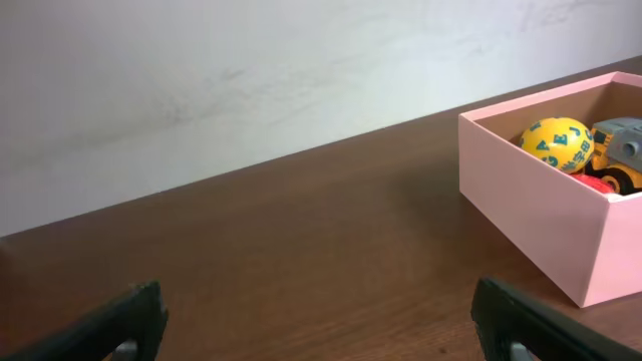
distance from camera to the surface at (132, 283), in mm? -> 406 mm
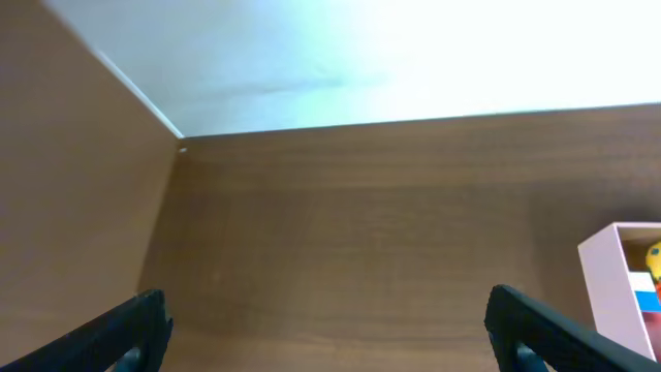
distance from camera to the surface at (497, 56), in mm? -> 534 mm
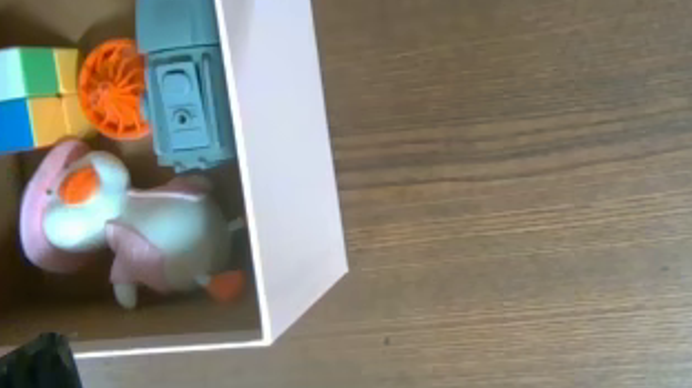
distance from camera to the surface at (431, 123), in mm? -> 359 mm
